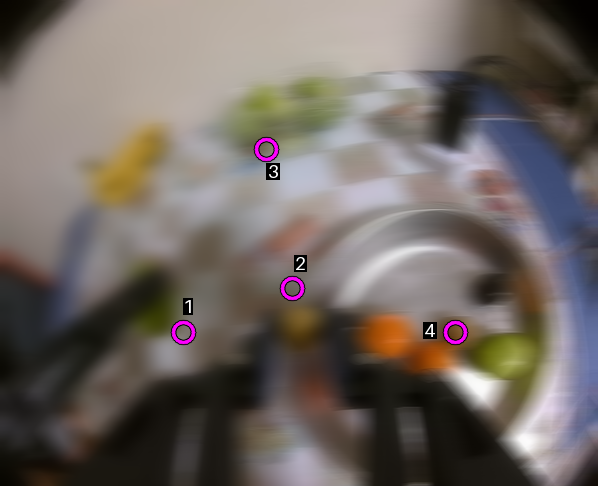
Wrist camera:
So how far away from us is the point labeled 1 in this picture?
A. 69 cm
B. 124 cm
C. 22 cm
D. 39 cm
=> C
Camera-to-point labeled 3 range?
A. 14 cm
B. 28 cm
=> B
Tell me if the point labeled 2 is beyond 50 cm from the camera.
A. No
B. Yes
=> A
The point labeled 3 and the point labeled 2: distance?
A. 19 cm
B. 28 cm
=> A
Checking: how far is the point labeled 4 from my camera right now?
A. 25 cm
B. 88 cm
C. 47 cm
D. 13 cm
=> D
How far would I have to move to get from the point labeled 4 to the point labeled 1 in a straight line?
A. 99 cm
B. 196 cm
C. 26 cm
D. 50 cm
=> C
